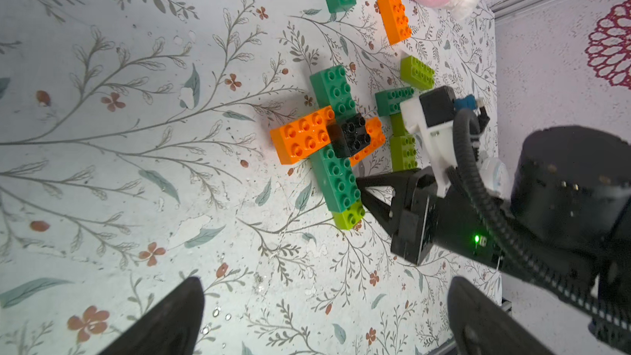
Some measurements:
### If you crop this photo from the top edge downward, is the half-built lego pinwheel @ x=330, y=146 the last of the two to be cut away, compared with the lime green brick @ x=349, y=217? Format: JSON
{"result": "no"}

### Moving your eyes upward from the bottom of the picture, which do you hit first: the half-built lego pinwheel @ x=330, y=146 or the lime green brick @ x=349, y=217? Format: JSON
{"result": "the lime green brick"}

